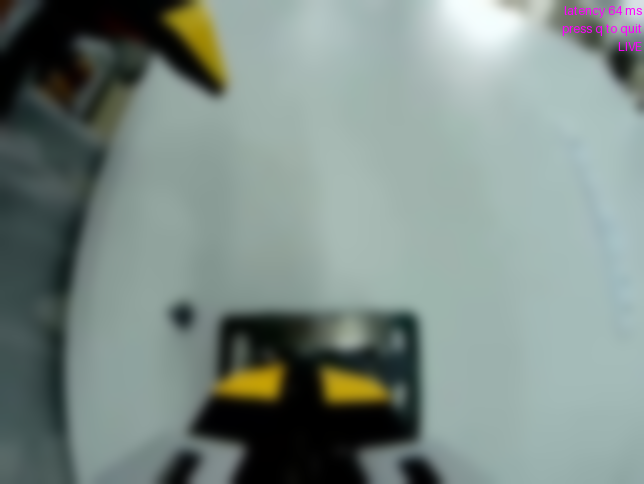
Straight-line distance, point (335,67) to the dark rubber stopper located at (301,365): 31.4 cm.
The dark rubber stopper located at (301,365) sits 12.2 cm from the camera.
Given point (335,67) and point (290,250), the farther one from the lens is point (335,67).
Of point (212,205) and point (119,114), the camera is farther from point (119,114).
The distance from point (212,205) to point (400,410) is 21.6 cm.
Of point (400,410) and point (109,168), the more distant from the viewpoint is point (109,168).
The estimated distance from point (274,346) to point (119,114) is 167.4 cm.
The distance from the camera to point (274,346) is 15.2 cm.
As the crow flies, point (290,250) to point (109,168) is 21.6 cm.
